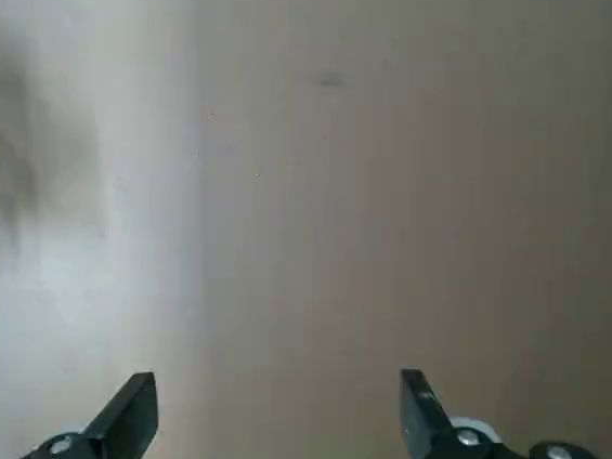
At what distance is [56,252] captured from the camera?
1.946 ft

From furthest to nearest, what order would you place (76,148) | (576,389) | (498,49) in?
1. (576,389)
2. (76,148)
3. (498,49)

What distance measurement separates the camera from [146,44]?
0.541 metres

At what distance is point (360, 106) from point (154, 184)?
297 millimetres

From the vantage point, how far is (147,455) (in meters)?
0.650

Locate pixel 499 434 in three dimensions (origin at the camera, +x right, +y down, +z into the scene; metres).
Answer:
(0.291, 0.309, 0.627)

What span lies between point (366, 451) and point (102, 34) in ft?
2.300

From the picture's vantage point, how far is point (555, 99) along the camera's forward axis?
541 millimetres

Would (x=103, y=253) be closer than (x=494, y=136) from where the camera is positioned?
No

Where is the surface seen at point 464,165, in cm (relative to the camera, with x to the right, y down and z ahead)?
(21.1, -8.6, 55.9)

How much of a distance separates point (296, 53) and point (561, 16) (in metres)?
0.337

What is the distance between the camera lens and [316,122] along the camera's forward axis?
0.553 meters

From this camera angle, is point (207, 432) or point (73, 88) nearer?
point (73, 88)

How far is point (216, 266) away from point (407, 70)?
1.207 ft

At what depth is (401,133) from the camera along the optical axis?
1.814 feet

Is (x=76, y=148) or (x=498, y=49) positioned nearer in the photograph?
(x=498, y=49)

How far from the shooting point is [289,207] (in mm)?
573

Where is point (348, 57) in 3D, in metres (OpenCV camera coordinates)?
(0.054, -0.221, 0.537)

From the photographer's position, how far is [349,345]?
608mm

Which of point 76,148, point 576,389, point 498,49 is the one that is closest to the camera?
point 498,49

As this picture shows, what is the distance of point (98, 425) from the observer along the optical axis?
0.109 meters

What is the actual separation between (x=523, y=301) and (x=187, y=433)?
53.5 cm

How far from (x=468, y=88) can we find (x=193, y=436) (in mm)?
640
